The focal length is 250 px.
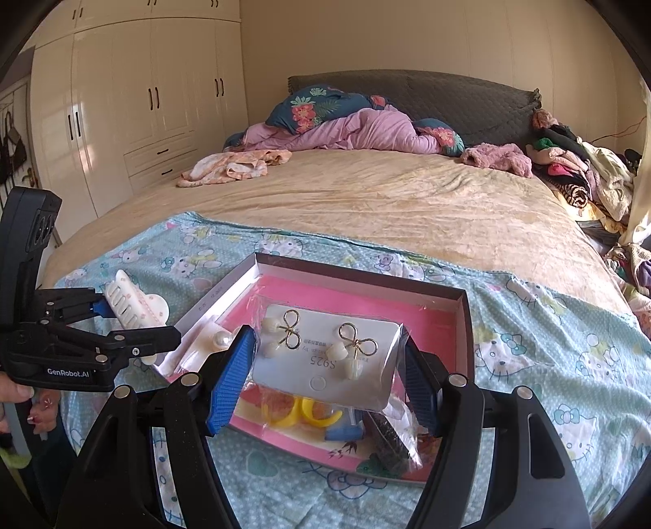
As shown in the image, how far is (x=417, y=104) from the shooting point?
1.470 meters

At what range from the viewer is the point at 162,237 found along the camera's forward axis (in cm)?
51.2

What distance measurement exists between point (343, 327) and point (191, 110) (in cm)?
263.9

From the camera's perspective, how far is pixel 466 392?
0.062m

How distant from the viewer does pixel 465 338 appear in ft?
0.745

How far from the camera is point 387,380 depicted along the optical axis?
0.094 metres

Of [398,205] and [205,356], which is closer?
[205,356]

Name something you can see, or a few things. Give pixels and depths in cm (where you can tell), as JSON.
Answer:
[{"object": "cartoon-print sheet", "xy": [549, 366]}, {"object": "bagged earring card", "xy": [326, 360], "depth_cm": 10.0}, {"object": "shallow box", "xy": [464, 322], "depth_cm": 24.5}, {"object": "bed", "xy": [407, 204], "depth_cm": 58.4}]

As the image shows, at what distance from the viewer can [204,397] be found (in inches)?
2.58

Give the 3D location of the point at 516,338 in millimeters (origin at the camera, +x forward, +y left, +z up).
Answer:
(236, -242, -89)

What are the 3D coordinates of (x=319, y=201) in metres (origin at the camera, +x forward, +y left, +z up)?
(0.613, 0.010, 0.166)

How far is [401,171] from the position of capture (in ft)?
2.887

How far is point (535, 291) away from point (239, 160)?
3.673ft

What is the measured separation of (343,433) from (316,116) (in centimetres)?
142.1

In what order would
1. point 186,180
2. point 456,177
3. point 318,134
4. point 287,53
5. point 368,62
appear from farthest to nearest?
point 287,53 > point 368,62 > point 318,134 > point 186,180 > point 456,177

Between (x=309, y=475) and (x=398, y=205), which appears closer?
(x=309, y=475)

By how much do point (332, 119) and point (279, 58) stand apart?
152.8 cm

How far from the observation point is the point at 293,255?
419mm
